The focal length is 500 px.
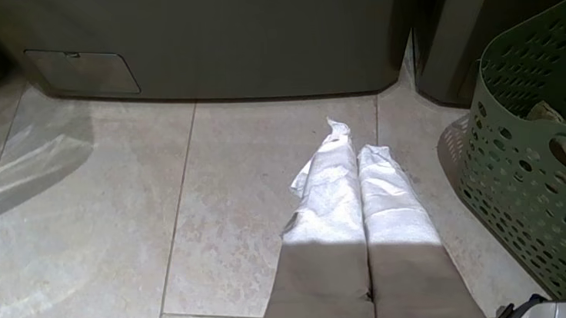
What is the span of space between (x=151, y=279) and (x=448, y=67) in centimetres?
58.0

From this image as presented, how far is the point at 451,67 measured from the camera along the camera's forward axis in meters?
0.801

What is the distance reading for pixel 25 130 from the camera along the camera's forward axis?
3.019 feet

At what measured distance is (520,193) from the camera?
61.7 centimetres

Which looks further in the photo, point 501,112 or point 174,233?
point 174,233

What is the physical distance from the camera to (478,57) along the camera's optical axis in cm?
76.4

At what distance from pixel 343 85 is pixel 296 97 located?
9.2 centimetres

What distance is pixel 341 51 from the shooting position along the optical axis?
0.803 meters

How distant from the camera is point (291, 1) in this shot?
70.4 centimetres

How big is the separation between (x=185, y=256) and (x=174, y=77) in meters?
0.296

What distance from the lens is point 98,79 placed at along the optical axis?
867 mm

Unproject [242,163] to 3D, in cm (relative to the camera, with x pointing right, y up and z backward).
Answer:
(-6.8, -0.8, -87.4)

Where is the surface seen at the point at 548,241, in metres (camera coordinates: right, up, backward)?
(0.345, -0.107, -0.629)

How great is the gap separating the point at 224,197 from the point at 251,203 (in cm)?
4.8

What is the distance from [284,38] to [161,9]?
181mm

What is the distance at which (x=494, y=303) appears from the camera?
0.746 m

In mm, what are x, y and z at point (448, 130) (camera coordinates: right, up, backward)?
(293, 49, -874)

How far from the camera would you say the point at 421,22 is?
82.2 cm

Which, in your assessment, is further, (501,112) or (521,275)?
(521,275)

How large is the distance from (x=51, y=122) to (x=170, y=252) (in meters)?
0.337
